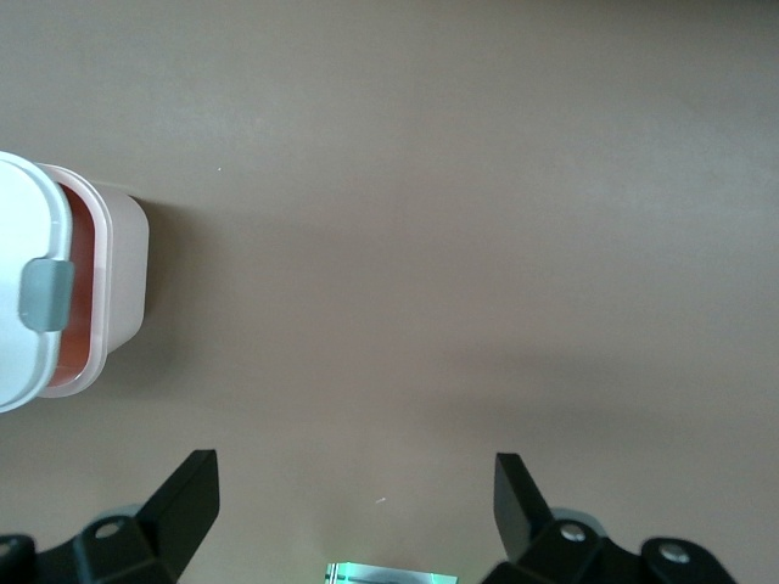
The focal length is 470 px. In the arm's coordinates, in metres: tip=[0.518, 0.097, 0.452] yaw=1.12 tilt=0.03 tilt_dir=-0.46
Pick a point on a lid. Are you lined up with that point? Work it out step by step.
Lid: at (37, 270)
Going straight down, the gripper lands at: (380, 287)
Gap right in the picture ≈ -0.314 m
Gap up in the picture ≈ 0.046 m
Picture right, in the arm's axes = (cos(yaw), sin(yaw)) = (cos(1.12), sin(1.12)) = (0.436, 0.900)
Picture up, in the arm's axes = (-sin(yaw), cos(yaw)) = (-0.900, 0.436)
Move = gap right · picture right + gap up · picture up = -0.314 · (0.436, 0.900) + 0.046 · (-0.900, 0.436) = (-0.178, -0.263) m
Goal = tip + move = (0.518, 0.097) + (-0.178, -0.263) = (0.340, -0.166) m
Distance to move = √((-0.178)² + (-0.263)²) = 0.318 m
Lined up (within 0.02 m)? 0.318 ≥ 0.02, so no
